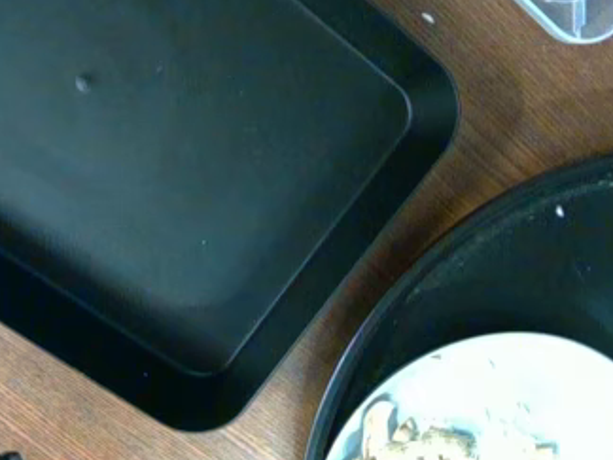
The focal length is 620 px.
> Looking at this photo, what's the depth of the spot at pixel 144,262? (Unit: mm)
287 mm.
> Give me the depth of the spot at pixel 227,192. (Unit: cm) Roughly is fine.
29 cm.
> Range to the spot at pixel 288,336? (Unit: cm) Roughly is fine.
28 cm.
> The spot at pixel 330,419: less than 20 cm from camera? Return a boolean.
False
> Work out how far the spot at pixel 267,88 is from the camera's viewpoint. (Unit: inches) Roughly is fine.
11 in.
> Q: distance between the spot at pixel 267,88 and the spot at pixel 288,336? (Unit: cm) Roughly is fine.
11 cm.
